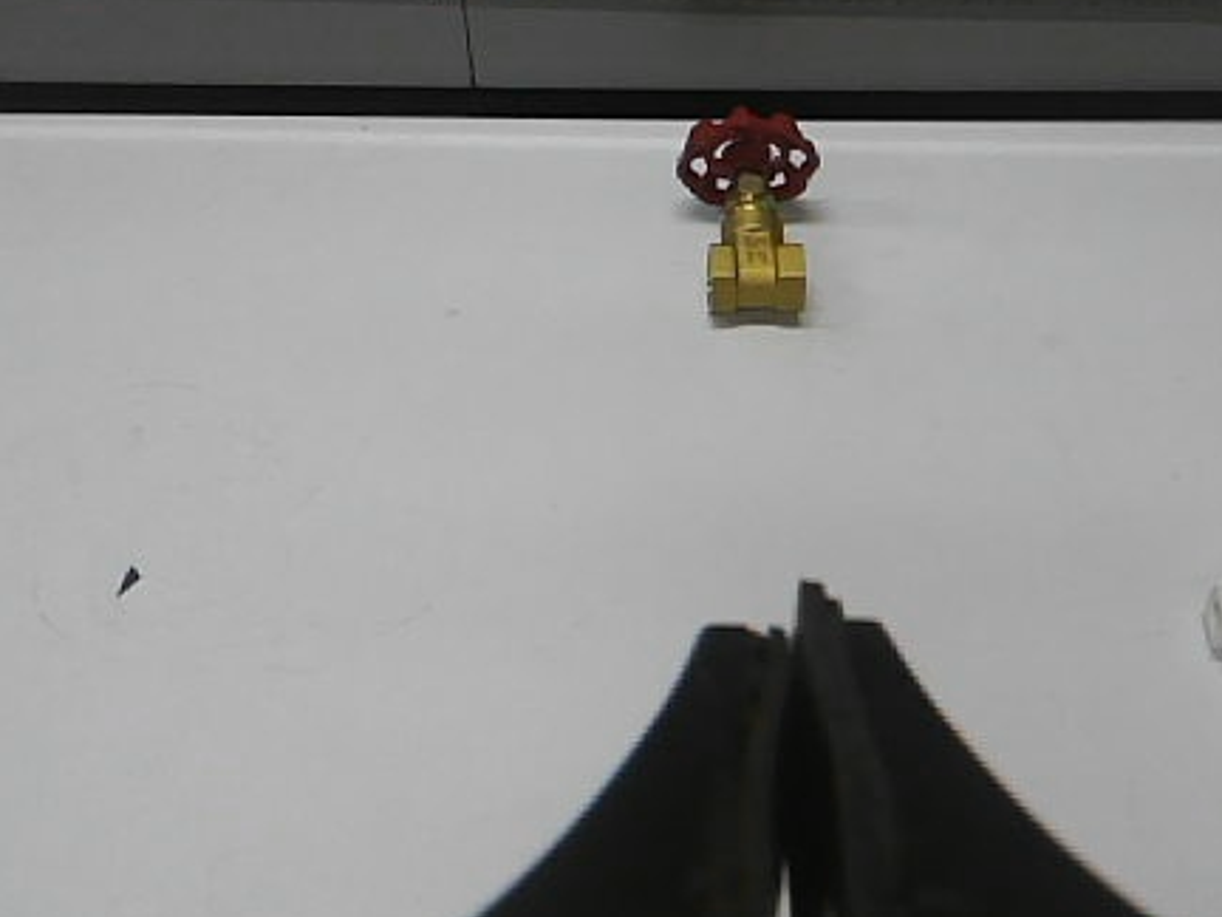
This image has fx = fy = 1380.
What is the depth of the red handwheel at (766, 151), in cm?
52.1
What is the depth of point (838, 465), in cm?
45.0
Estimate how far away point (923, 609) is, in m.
0.411
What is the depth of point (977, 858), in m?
0.080
